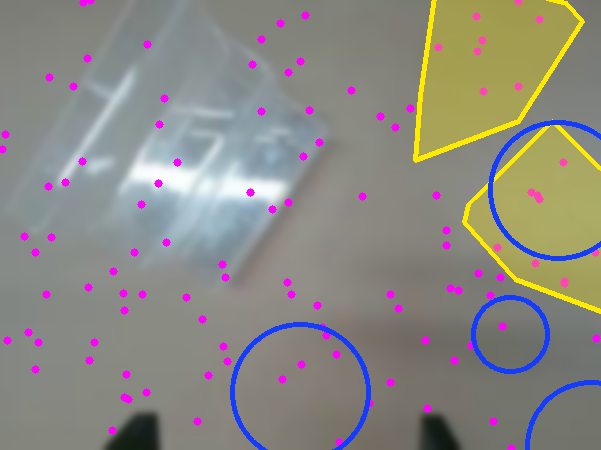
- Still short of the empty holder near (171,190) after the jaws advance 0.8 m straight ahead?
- No
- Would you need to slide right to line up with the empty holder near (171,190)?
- No
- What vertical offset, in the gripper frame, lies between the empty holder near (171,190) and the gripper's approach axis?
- Should be 0.102 m up.
